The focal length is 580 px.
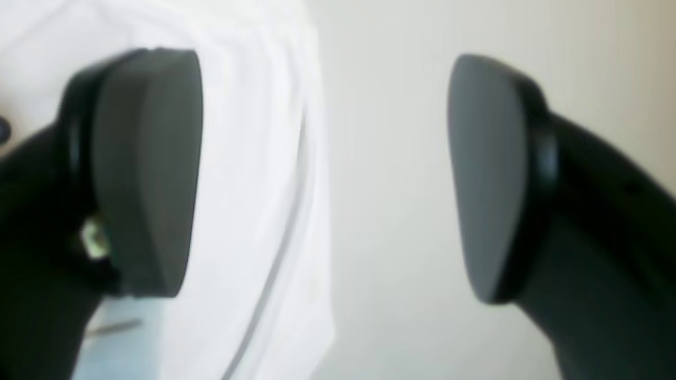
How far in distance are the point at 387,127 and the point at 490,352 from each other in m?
0.166

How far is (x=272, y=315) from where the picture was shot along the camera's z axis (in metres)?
0.287

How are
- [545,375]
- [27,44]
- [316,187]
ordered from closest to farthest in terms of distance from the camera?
[27,44]
[316,187]
[545,375]

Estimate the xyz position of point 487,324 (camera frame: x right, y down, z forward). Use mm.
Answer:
(95, 85, 381)

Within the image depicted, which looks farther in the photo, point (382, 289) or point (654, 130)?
point (654, 130)

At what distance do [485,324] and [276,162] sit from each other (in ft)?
0.607

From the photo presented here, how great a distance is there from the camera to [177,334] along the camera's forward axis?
25.9cm

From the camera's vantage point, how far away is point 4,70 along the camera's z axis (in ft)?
0.700

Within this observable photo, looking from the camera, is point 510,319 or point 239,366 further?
point 510,319

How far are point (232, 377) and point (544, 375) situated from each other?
0.802ft

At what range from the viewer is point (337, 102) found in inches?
12.07

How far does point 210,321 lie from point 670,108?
0.460m

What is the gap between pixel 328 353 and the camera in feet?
1.009

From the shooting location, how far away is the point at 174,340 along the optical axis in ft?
0.847

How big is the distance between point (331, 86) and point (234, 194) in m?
0.079

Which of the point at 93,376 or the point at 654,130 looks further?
the point at 654,130

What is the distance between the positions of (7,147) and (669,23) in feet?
1.794

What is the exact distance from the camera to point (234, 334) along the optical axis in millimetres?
275

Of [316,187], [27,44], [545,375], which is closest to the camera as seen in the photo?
[27,44]

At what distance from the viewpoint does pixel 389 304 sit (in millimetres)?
332

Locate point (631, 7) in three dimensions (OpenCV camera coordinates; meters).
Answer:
(0.249, -0.155, 0.485)

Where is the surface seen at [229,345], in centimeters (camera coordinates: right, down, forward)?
(-5.1, 7.2, 27.3)

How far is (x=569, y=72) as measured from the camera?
1.420 feet
